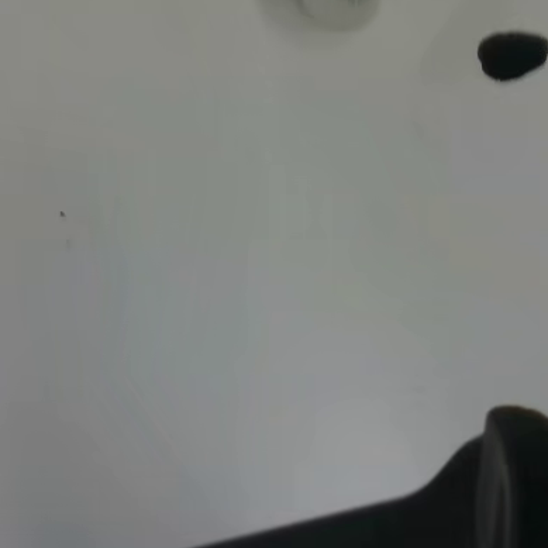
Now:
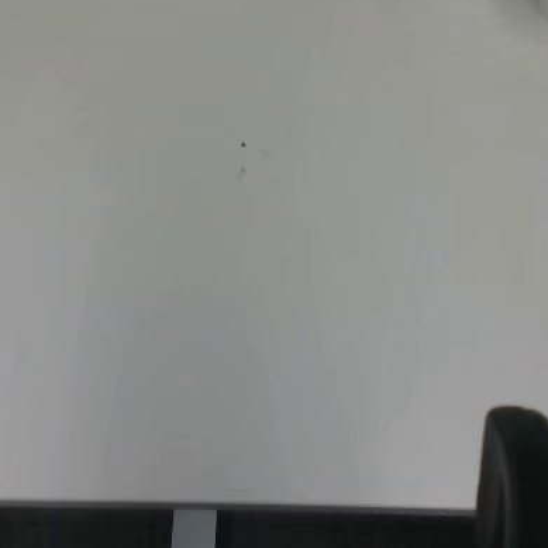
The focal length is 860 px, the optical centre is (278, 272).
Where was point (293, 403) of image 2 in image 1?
[159, 453]
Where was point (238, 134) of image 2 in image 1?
[50, 200]
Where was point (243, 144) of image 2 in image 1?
[56, 209]
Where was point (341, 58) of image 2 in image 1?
[132, 100]
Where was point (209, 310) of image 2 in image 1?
[61, 384]
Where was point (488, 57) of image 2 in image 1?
[268, 71]
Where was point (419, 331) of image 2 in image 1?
[257, 356]
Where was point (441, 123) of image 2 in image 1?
[238, 148]
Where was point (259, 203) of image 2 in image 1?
[86, 266]
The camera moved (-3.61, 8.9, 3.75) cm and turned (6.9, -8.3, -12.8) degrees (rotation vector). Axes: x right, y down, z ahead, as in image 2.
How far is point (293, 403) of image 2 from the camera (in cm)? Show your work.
Match in image 1: (159, 453)
Lens distortion: small
Without the rotation = (159, 453) rotated by (-6.9, 8.3, 12.8) degrees = (232, 543)
Shift in y = 543 - 403 = 140 px
Pixels from centre = 543 - 272 = 271 px
Depth = (focal length · move down - pixels from centre · move ahead) / shift = (860 · 8.9 - 271 · 3.75) / 140 = (7654 - 1016.25) / 140 = 6637.75 / 140 = 47.4 cm
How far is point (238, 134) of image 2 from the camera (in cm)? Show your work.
Match in image 1: (50, 200)
Lens distortion: small
Without the rotation = (50, 200) rotated by (-6.9, 8.3, 12.8) degrees = (189, 270)
Shift in y = 270 - 134 = 136 px
Pixels from centre = 270 - 272 = -2 px
Depth = (focal length · move down - pixels from centre · move ahead) / shift = (860 · 8.9 - (-2) · 3.75) / 136 = (7654 - (-7.5)) / 136 = 7661.5 / 136 = 56.3 cm
